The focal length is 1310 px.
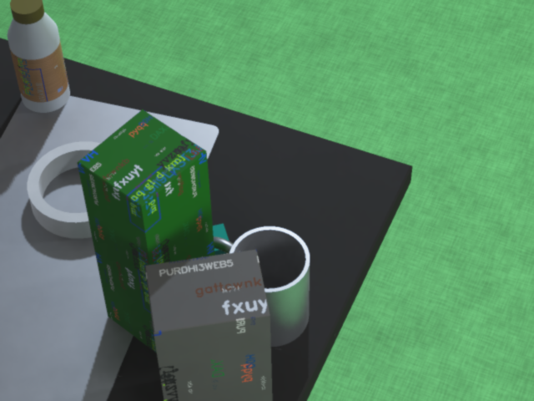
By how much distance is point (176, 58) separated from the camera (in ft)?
7.452

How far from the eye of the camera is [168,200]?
3.211ft

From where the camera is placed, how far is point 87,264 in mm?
1177

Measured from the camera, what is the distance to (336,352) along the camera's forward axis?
6.197 feet

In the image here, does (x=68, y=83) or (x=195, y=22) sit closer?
(x=68, y=83)

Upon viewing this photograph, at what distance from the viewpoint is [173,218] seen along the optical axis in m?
1.000

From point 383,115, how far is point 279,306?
114.2cm

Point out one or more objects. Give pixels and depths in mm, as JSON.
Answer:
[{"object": "box", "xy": [144, 212], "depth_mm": 960}]

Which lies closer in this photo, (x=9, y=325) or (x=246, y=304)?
(x=246, y=304)

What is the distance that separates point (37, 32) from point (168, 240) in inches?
12.39

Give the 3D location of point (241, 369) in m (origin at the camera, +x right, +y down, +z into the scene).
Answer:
(-0.019, 0.129, 0.997)

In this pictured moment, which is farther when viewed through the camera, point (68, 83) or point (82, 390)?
point (68, 83)

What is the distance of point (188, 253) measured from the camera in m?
1.048

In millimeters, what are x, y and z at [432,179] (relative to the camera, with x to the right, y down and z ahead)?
(265, -34, 2091)

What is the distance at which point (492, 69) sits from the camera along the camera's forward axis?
88.25 inches

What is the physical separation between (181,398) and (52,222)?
0.828ft

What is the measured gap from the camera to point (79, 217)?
118.0 cm

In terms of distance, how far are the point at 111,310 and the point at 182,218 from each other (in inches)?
6.14
